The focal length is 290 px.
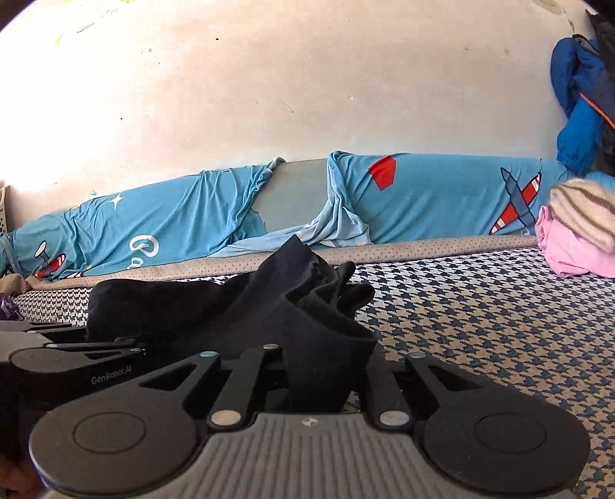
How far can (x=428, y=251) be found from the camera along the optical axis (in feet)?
1.534

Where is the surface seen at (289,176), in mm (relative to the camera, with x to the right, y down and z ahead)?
(-35, -161, 493)

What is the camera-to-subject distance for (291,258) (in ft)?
0.735

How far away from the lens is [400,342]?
0.993 ft

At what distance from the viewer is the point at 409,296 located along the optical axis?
1.213 ft

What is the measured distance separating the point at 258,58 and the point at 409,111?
13.01 inches

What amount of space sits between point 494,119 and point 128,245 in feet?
2.816

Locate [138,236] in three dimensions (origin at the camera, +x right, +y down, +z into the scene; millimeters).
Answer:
(-351, -64, 517)

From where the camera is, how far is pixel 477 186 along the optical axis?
47.5cm

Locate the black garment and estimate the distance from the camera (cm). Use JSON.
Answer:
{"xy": [215, 307], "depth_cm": 20.9}

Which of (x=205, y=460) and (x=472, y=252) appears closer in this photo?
(x=205, y=460)

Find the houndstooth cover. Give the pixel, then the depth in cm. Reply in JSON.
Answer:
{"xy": [480, 314], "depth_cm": 31.5}

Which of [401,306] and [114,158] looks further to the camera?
[114,158]

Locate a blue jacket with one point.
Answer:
(577, 96)

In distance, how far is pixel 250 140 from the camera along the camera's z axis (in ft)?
1.770

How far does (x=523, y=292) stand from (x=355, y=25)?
0.585 meters

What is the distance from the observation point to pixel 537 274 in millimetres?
355

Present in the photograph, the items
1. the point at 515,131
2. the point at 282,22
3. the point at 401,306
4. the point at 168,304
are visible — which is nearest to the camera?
the point at 168,304

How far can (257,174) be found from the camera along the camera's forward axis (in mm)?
490

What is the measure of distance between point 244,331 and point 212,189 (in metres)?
0.380
